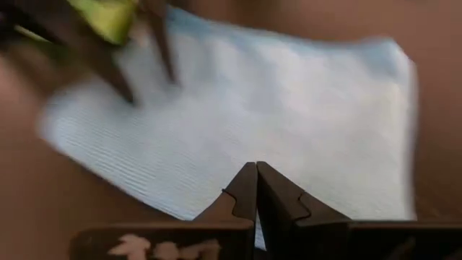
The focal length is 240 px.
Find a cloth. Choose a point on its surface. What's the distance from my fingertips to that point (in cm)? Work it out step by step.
Where the fingertips would meet: at (254, 171), depth ≈ 10.9 cm
Cloth: at (296, 103), depth ≈ 15.2 cm
Forward = object depth − fingertip depth = 15.2 − 10.9 = 4.3 cm
Right of the fingertips ≈ 3.1 cm
Down from the fingertips ≈ -3.7 cm
Total distance = √(forward² + right² + down²) = √(4.3² + 3.1² + (-3.7)²) = 6.5 cm
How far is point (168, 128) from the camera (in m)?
0.153
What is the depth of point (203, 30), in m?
0.205
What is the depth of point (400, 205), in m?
0.113
